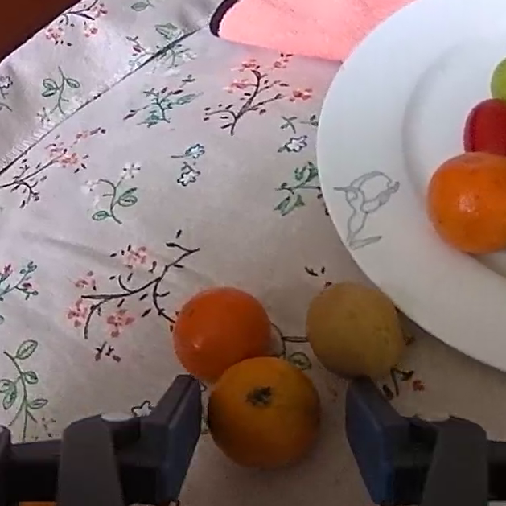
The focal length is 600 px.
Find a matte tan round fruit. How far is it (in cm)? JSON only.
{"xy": [354, 329], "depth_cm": 16.0}
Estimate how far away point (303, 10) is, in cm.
27.4
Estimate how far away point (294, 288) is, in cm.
19.9
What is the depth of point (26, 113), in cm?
31.9
